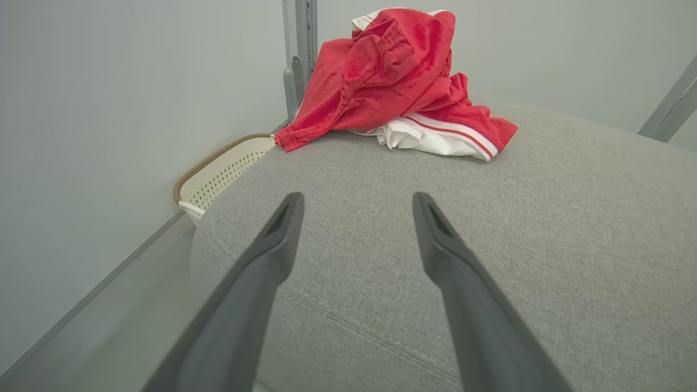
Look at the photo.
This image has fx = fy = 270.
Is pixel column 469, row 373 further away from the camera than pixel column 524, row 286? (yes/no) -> no
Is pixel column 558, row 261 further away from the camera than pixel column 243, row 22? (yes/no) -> no
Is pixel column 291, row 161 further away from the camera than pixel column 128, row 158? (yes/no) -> no
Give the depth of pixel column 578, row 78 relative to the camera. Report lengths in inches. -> 25.5
